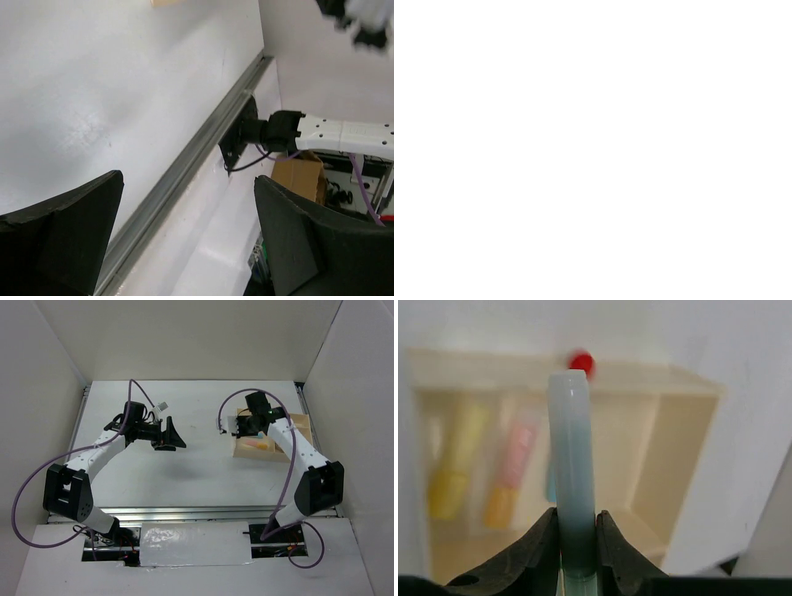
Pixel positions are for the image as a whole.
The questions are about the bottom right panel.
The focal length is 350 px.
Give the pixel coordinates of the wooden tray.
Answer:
(681, 394)

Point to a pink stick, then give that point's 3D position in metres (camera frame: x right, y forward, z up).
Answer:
[511, 474], at (-0.072, 0.300, -0.023)

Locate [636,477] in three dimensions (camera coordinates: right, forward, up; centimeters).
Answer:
(4.5, 37.8, -3.3)

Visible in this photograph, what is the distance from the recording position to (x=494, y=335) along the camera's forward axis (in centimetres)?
24.7

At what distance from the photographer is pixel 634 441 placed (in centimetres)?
35.2

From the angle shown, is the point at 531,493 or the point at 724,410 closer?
the point at 531,493

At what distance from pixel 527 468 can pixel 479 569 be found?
0.746 feet

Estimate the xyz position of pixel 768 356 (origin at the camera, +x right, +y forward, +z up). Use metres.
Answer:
(0.192, 0.391, 0.101)

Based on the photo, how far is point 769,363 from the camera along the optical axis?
0.40m

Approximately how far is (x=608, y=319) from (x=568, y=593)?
0.22 m

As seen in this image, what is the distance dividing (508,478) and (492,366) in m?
0.10

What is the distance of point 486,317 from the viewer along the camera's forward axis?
9.43 inches

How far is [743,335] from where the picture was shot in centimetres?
35.9

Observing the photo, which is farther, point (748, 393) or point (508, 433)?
point (748, 393)

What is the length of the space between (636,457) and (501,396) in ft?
0.52

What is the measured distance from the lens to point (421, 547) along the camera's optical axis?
0.29m

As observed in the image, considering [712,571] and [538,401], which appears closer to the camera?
[538,401]

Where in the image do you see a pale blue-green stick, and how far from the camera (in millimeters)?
[571,455], 119 millimeters

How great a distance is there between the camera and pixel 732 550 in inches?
22.58

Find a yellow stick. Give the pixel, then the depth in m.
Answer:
(455, 465), 0.268 m

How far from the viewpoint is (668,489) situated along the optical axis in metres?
0.35
